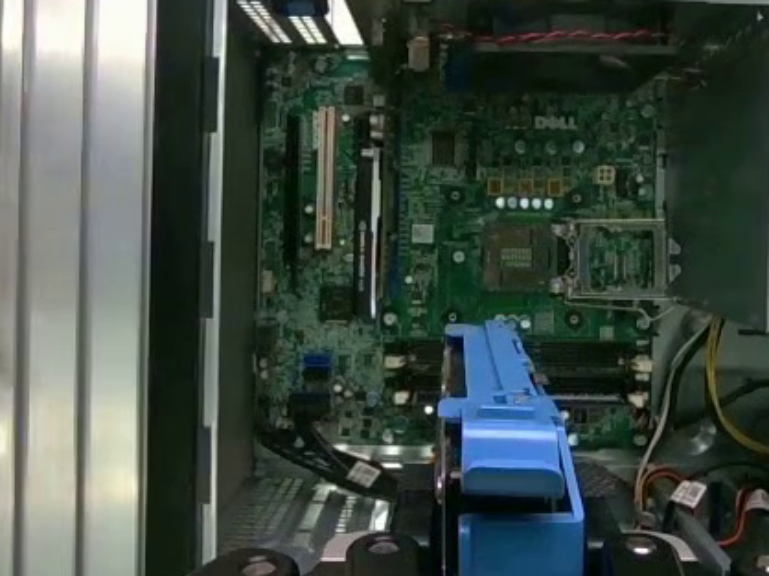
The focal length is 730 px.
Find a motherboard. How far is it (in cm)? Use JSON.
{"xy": [433, 199], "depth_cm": 45.2}
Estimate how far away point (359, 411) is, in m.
0.448
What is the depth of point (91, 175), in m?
0.469
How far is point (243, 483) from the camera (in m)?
0.433
